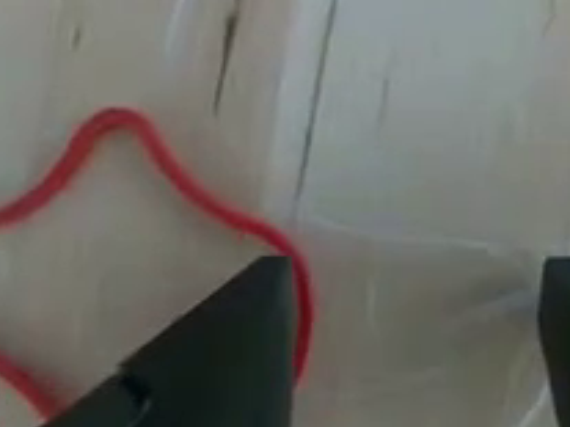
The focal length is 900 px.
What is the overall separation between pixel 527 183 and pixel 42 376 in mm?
66

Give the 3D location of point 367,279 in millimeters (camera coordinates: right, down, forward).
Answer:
(10, 8, 113)

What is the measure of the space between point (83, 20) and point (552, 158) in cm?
6.3

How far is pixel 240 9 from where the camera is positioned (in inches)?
4.56

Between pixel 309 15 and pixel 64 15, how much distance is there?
32 mm

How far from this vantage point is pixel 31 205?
0.119 metres

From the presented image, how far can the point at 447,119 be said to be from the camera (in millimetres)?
112

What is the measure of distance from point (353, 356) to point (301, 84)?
35mm

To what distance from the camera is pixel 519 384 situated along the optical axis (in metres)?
0.110

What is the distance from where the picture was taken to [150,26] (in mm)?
118

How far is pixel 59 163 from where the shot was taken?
119mm

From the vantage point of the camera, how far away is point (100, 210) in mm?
118

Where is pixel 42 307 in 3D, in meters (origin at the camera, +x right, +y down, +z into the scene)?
(-0.031, 0.012, 0.119)

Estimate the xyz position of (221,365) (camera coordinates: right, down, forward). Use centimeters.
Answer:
(-0.5, 1.2, 7.7)

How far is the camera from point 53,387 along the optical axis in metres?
0.119

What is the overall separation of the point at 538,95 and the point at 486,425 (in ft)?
0.136

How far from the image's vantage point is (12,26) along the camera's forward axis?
12.0 centimetres
